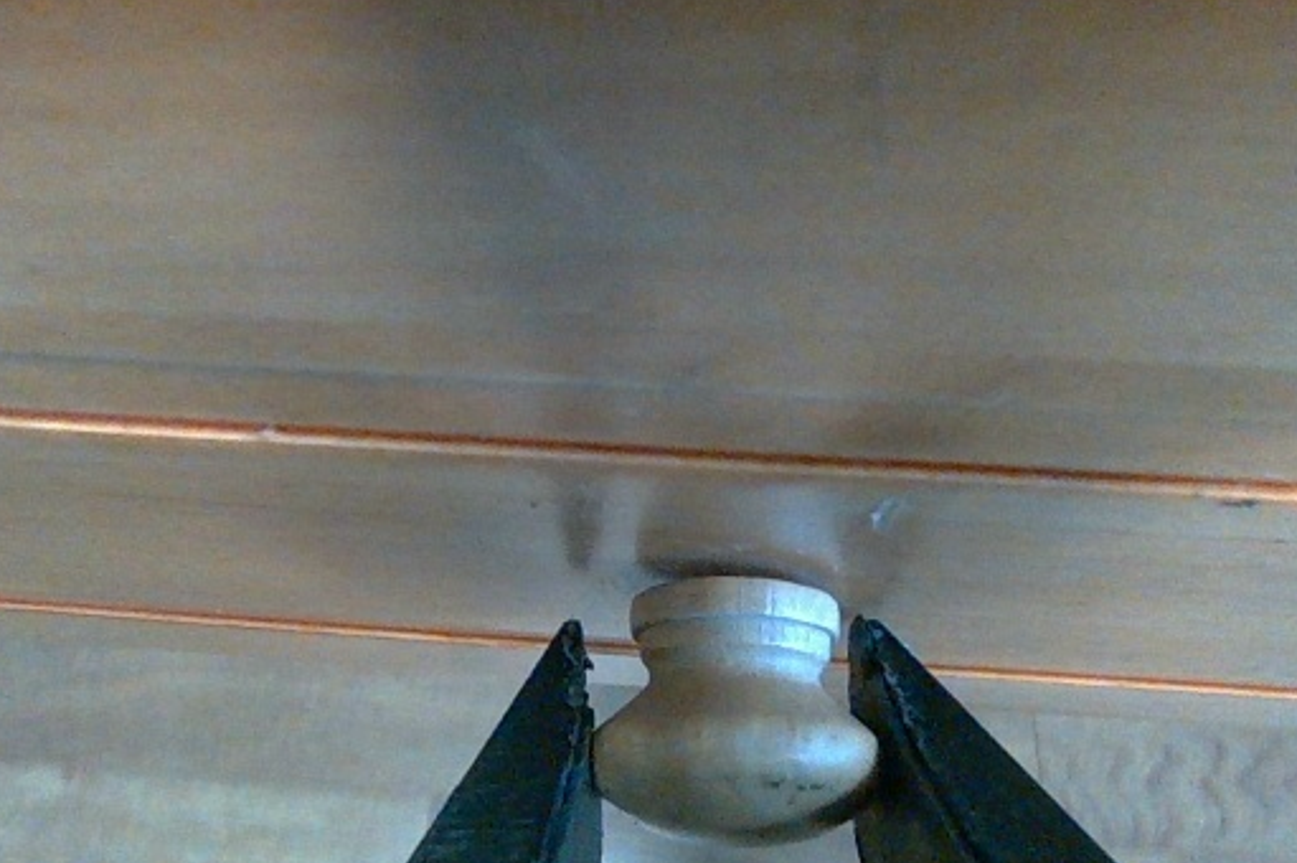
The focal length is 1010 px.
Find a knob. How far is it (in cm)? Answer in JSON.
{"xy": [734, 750], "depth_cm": 7.9}
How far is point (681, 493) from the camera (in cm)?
7.4
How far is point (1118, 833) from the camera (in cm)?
39.0
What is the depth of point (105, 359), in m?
0.063
